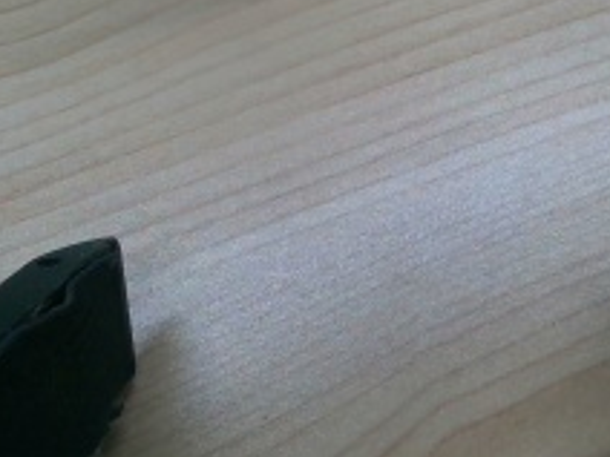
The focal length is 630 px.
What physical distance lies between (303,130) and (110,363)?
0.058 meters

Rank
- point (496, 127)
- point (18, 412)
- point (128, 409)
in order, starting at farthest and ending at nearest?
1. point (496, 127)
2. point (128, 409)
3. point (18, 412)

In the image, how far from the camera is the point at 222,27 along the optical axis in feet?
0.441

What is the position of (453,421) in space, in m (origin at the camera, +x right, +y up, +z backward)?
(0.023, -0.029, -0.094)

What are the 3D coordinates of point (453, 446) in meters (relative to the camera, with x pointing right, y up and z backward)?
(0.022, -0.033, -0.092)

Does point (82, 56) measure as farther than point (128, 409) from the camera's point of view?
Yes

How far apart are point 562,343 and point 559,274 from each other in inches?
0.48

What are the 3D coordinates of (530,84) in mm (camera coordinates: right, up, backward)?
(46, 29, -123)

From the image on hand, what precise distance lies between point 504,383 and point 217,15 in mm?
95

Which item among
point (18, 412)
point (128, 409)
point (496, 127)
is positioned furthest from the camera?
point (496, 127)

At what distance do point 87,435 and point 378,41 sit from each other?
93 millimetres

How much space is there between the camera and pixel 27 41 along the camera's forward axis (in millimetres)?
135

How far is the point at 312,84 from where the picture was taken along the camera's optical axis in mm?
126

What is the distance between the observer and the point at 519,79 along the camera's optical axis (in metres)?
0.124

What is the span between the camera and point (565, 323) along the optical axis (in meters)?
0.100

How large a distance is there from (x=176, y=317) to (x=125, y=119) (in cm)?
4.3

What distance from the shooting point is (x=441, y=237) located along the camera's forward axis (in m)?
0.109

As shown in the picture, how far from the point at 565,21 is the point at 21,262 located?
0.387 feet

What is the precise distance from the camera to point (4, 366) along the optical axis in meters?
0.063

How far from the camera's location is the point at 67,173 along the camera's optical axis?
0.392 feet

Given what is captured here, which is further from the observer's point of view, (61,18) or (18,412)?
(61,18)

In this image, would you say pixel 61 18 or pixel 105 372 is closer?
pixel 105 372

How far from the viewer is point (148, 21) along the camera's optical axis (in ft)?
0.446
